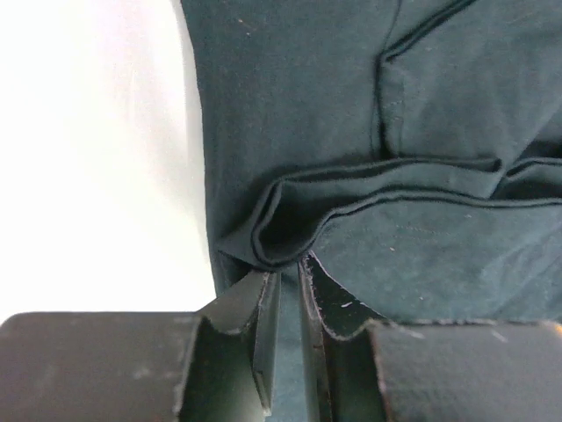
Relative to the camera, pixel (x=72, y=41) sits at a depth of 9.9 centimeters.
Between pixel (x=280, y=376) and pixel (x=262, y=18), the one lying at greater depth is pixel (x=280, y=376).
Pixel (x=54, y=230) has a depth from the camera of 12.0 centimeters.
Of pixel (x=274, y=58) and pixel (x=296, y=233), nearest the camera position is pixel (x=274, y=58).
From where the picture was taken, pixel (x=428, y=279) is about 19.1 centimeters away.
